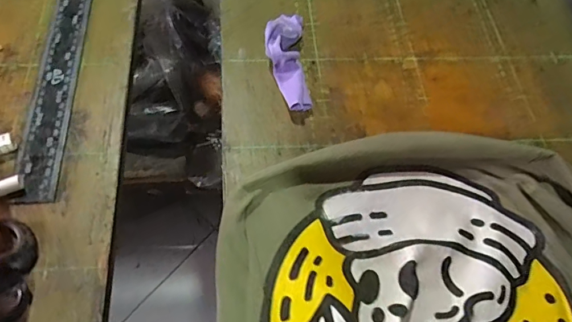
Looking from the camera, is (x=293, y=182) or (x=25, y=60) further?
(x=25, y=60)

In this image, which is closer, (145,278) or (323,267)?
(323,267)

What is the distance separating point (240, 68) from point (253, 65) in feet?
0.04

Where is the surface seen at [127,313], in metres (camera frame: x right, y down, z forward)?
(-0.458, 0.440, 1.250)

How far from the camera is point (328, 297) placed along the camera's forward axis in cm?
32.5

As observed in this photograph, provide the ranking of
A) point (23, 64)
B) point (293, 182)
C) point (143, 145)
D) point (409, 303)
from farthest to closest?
point (143, 145)
point (23, 64)
point (293, 182)
point (409, 303)

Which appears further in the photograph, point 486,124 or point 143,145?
point 143,145

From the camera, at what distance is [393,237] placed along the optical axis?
0.36 meters

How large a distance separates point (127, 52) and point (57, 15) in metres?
0.09

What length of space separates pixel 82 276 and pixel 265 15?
322 mm

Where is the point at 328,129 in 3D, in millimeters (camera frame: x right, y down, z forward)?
(40, -30, 418)

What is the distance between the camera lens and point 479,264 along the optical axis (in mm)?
359

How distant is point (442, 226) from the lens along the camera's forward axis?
14.80 inches

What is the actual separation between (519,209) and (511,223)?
0.01 m

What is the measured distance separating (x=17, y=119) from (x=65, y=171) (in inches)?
3.01

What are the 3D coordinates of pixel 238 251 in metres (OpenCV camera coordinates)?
(-0.036, 0.069, 0.334)

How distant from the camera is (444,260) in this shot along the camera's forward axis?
360 mm

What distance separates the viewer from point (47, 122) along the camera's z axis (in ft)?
1.30

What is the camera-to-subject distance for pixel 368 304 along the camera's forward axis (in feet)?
1.10

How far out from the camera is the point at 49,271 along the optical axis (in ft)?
1.09

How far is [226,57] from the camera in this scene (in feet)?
1.48

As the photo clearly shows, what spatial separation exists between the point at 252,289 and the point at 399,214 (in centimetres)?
14.2

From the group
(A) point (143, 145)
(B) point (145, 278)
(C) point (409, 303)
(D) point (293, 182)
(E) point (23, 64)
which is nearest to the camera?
(C) point (409, 303)
